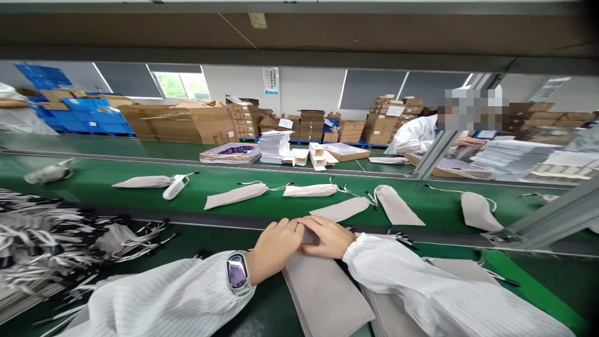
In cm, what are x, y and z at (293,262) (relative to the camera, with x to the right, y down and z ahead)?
(-1.8, 21.6, 25.5)

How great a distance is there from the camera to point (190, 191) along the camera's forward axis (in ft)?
1.659

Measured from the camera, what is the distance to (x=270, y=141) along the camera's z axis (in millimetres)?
645

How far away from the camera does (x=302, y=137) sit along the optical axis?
3269 millimetres

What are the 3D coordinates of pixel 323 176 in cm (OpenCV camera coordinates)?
(8.3, 3.4, 60.2)

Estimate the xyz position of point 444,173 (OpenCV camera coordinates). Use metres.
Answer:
(0.612, 0.021, 0.630)

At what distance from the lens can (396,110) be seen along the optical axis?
2777 millimetres

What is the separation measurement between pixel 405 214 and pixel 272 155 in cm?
57.1

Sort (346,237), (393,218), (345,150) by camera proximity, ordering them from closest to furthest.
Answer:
(346,237) → (393,218) → (345,150)

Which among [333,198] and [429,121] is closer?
[333,198]

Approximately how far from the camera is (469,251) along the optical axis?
304 millimetres

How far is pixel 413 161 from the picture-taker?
79.9 centimetres

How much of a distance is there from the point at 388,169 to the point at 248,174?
0.712 metres

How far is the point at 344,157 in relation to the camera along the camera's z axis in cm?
76.7

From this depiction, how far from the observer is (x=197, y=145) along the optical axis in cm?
106.7

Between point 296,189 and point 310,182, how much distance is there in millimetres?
101

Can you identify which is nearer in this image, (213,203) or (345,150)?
(213,203)

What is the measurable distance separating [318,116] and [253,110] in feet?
4.764

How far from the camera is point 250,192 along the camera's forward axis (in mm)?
441

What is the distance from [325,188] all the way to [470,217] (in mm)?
408

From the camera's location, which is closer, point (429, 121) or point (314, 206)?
point (314, 206)

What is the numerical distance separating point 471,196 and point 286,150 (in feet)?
2.394

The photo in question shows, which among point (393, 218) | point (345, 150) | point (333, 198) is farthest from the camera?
point (345, 150)
